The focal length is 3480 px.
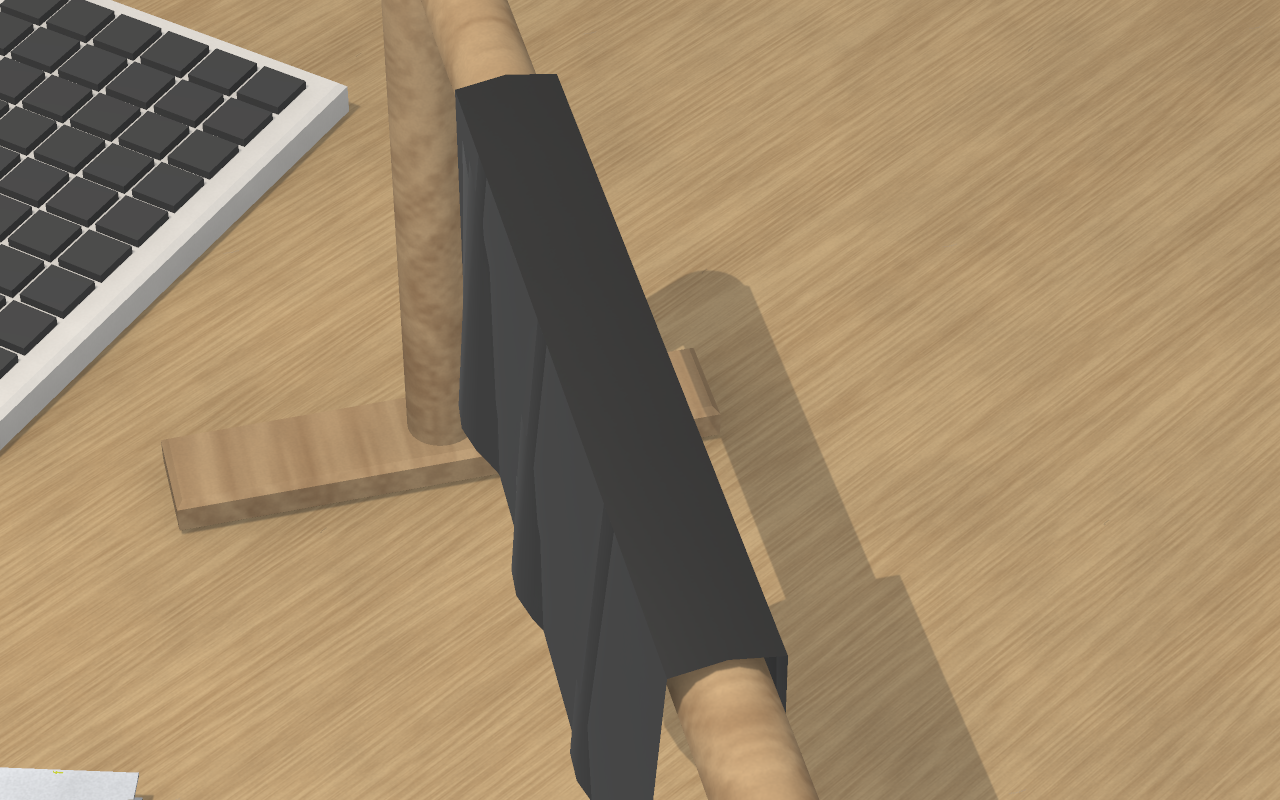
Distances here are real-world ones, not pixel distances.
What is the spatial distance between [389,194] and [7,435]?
0.157m

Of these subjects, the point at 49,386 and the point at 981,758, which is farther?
the point at 49,386

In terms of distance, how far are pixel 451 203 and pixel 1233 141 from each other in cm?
30.5

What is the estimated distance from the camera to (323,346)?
1.052 meters

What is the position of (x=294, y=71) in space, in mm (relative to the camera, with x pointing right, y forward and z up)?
(-112, 1130, 107)

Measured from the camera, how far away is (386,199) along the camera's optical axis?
1.104m

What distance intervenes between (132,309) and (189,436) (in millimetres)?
67

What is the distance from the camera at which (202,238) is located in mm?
1078

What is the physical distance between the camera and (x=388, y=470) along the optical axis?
0.997 meters

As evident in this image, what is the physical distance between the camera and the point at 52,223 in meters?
1.068

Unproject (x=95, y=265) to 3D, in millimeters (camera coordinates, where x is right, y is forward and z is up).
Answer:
(-165, 1054, 41)

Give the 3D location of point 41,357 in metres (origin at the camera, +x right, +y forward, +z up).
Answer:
(-0.177, 1.028, 0.013)

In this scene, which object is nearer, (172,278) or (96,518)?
(96,518)

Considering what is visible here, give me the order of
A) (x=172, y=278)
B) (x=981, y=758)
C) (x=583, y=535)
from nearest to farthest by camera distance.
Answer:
(x=583, y=535), (x=981, y=758), (x=172, y=278)

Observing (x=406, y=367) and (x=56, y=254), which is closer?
(x=406, y=367)

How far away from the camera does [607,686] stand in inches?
27.99

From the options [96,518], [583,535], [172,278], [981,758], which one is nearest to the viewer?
[583,535]

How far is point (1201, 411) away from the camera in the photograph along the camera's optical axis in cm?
103.1

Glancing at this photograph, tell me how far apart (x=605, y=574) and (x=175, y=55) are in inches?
18.78

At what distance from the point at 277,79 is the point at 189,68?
0.101ft

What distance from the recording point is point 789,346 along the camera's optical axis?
1052 mm

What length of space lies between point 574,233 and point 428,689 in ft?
0.757

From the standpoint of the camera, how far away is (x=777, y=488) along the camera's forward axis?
1.007m
